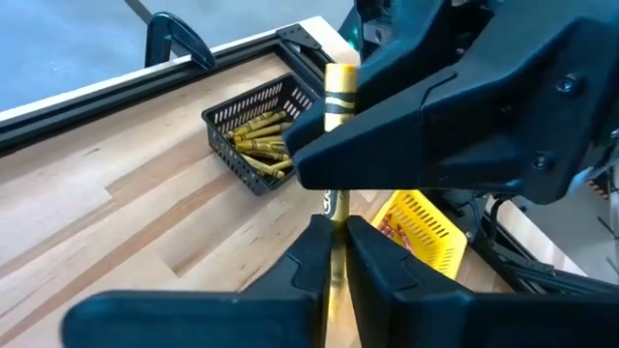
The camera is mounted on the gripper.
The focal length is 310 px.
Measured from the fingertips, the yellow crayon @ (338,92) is 5 centimetres away.
